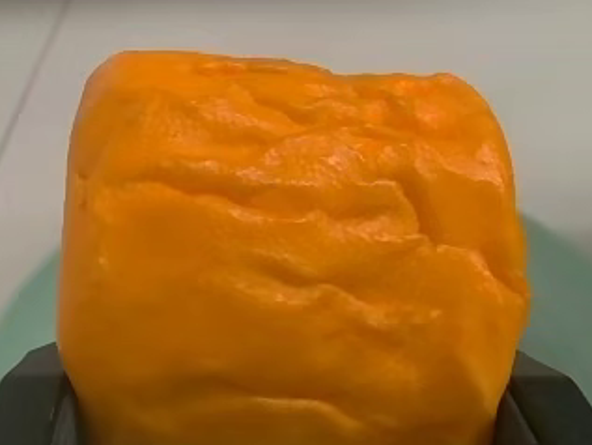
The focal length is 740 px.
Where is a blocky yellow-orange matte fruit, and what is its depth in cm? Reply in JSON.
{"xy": [296, 294], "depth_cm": 7.4}
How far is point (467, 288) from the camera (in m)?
0.08
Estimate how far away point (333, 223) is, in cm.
7.7
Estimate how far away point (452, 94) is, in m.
0.09
